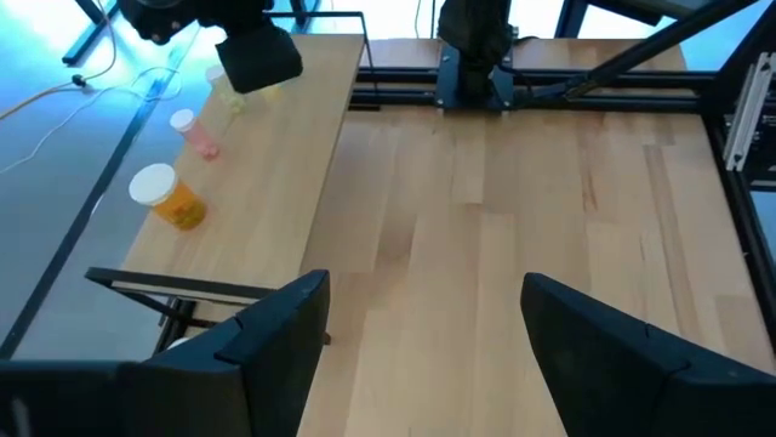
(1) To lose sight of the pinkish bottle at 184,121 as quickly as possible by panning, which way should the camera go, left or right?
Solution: right
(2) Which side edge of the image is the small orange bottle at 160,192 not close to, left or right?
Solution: right
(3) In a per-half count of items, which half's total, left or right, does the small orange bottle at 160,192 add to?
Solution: left
